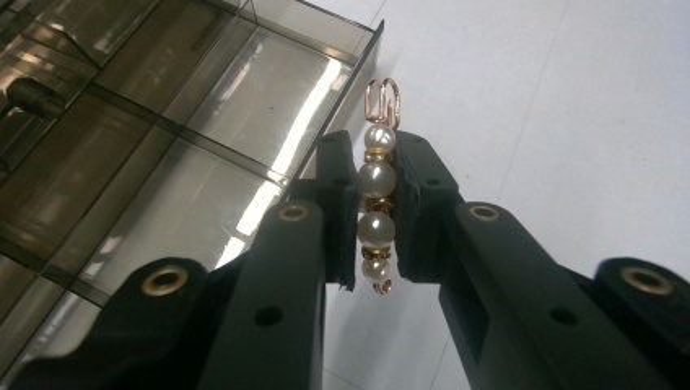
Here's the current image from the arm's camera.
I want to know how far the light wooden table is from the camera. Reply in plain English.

This photo doesn't show any light wooden table.

Tell me the distance from the viewpoint to the pearl-and-gold bead ornament. Reply in plain English.

Maybe 10.1 centimeters.

How far is the surface at (x=18, y=135) located from the surface at (x=511, y=75)? Reply in plain English.

Somewhere around 20.2 centimeters.

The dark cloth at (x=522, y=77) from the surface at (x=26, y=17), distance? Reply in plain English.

There isn't a dark cloth in this view.

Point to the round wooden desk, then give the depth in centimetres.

I can't find the round wooden desk in this picture.

Give the depth of the surface at (x=205, y=177) relative to the camera. Reply in plain English.

15.9 centimeters from the camera.

